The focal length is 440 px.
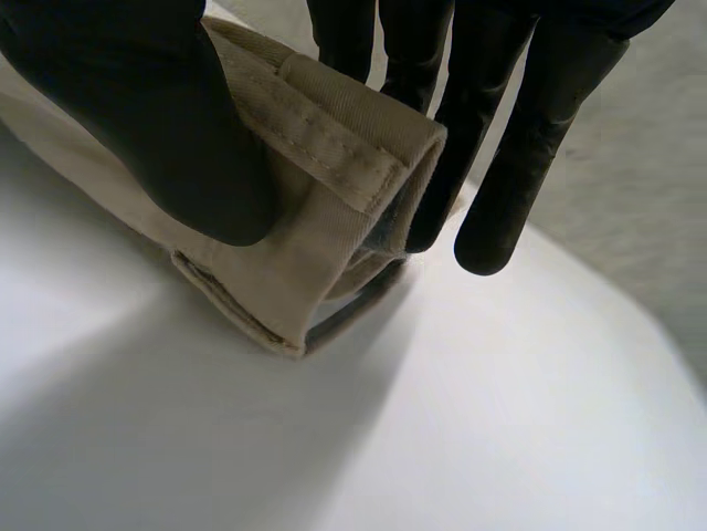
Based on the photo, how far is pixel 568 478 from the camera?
307 millimetres

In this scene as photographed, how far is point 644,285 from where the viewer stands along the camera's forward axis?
1.973 ft

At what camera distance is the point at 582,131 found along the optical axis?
0.561m

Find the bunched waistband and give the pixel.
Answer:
(330,165)

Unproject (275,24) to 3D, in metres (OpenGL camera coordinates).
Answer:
(-0.111, 0.355, -0.648)

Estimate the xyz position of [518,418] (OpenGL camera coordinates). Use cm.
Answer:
(12.5, -11.6, -32.1)

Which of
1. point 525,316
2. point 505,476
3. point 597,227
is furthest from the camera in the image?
point 597,227

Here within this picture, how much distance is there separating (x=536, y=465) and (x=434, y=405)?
8.6 centimetres

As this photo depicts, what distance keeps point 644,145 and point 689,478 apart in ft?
1.248

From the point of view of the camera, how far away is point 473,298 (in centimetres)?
40.4

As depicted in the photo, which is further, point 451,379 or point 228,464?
point 451,379

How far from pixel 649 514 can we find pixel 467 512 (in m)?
0.185

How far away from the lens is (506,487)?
272 mm

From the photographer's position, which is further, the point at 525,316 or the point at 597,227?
the point at 597,227

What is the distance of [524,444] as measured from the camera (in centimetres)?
30.7

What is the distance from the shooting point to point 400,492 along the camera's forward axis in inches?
9.17

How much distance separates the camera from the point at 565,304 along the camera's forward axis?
0.491m

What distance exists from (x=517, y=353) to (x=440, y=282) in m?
0.090
